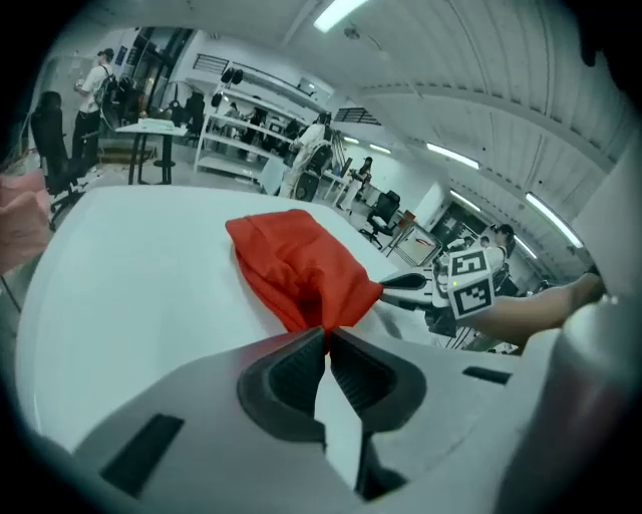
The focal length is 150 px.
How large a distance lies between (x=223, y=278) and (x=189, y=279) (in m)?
0.04

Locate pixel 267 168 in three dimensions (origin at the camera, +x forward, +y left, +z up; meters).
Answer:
(2.114, 0.887, 1.342)

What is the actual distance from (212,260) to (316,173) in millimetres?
1903

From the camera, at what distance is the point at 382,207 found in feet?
9.65

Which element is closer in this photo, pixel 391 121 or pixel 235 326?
pixel 235 326

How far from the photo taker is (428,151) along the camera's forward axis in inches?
130.72

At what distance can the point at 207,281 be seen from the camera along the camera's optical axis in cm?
15.9

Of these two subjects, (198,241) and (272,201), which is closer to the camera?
(198,241)

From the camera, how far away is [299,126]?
88.09 inches

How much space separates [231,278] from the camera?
18.0 cm

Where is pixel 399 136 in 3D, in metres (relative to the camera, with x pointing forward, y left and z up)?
(3.443, -2.191, 3.394)

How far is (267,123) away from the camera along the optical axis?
2.10 meters

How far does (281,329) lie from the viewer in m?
0.16

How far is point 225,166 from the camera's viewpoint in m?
2.23

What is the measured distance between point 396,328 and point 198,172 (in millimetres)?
3271

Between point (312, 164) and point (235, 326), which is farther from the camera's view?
point (312, 164)

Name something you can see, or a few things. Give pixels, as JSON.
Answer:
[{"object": "red cloth", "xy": [300, 270]}]

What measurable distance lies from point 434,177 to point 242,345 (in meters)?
5.93
